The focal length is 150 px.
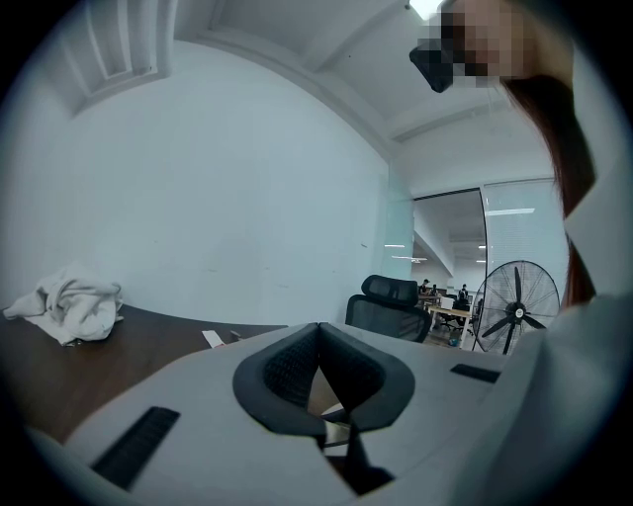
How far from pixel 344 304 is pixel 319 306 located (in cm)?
26.9

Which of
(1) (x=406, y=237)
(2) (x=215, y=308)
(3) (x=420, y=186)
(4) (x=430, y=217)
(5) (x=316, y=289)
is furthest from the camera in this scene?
(4) (x=430, y=217)

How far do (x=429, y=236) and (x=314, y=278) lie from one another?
12.081 feet

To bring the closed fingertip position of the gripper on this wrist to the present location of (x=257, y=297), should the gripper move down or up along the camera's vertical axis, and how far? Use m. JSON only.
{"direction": "down", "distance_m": 0.210}

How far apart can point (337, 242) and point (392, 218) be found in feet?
2.987

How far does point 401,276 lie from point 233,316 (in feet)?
6.119

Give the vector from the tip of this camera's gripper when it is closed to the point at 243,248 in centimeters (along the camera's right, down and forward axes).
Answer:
(-40.9, -7.1, 64.7)

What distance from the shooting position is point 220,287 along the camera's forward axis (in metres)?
0.682

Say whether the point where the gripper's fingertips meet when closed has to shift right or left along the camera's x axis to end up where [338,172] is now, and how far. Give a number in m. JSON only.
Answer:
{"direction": "right", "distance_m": 0.166}

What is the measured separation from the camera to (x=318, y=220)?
41.67 inches

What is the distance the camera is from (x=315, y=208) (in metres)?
1.036

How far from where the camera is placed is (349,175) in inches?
50.03

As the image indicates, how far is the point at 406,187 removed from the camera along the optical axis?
1834 mm

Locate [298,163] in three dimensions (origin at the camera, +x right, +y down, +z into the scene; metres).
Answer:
(-0.141, -0.620, 0.953)

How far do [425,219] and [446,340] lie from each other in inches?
133.68

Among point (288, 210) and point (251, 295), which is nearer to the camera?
point (251, 295)

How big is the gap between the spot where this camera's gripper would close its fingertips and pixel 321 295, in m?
0.998

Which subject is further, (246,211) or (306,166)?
(306,166)

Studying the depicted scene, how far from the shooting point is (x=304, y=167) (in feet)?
3.217

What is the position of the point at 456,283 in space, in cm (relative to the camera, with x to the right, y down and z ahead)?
(482.6, 109.7, 407.9)

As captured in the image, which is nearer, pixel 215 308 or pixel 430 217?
pixel 215 308

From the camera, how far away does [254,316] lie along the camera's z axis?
0.783m

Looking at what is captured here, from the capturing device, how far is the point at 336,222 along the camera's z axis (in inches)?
45.75

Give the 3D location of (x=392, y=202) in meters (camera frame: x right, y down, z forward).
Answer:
(0.875, -0.593, 1.623)

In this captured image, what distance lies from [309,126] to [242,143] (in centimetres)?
59.6

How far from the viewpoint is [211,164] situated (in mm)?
637

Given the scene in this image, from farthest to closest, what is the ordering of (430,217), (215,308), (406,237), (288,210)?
1. (430,217)
2. (406,237)
3. (288,210)
4. (215,308)
